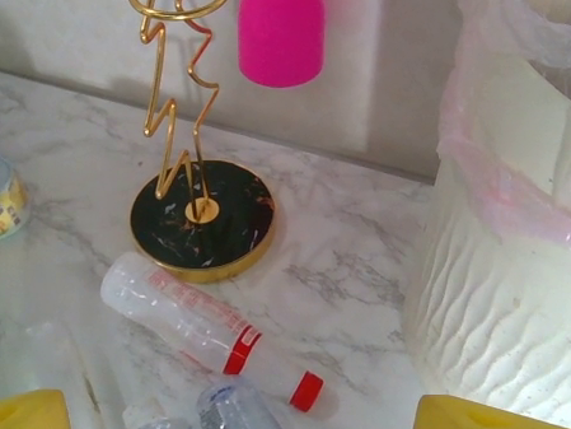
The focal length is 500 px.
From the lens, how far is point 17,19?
657 millimetres

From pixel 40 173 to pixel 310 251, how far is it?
34.0 cm

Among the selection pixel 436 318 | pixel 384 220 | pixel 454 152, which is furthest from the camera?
pixel 384 220

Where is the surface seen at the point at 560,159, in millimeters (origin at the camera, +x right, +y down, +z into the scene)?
(107, -21, 207)

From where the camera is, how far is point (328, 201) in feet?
1.844

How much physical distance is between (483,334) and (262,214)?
26.2 centimetres

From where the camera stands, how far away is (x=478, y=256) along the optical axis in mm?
285

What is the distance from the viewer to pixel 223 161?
569mm

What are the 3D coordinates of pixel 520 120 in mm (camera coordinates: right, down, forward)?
(98, -39, 219)

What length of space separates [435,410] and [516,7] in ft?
0.639

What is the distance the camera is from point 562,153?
0.673 ft

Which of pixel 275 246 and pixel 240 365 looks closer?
pixel 240 365

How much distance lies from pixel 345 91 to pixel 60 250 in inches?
13.92

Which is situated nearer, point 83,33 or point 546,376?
point 546,376

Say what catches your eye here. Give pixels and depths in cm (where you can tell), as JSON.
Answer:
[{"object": "bin", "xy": [519, 273], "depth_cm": 25.9}, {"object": "red-capped bottle", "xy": [195, 330], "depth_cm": 40.1}, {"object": "pink glass", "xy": [280, 12]}, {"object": "gold wire stand", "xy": [201, 215]}]

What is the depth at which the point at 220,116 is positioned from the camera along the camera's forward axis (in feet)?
2.145

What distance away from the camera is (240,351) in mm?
397

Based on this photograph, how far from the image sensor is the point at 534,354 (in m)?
0.286
